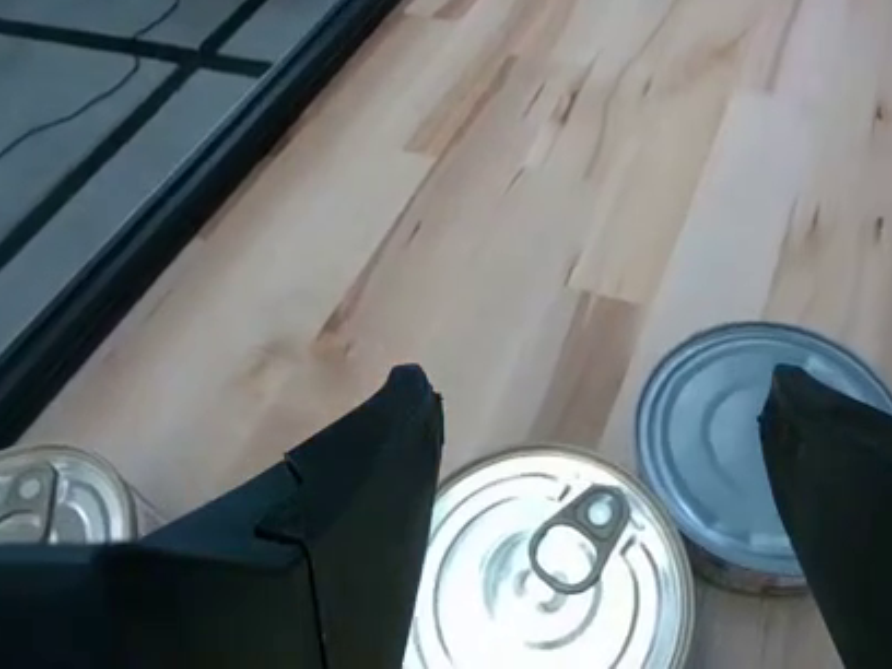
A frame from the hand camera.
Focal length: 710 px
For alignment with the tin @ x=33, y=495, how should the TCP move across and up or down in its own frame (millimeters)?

left 173 mm / down 87 mm

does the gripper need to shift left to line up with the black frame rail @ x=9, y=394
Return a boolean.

true

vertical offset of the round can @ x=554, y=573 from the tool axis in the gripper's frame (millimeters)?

down 89 mm

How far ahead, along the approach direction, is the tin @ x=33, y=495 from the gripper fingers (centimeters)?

9.4 cm

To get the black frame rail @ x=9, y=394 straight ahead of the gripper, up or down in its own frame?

down

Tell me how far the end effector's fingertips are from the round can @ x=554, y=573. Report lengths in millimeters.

109 mm

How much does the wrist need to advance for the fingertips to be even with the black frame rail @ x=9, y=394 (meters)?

0.159 m

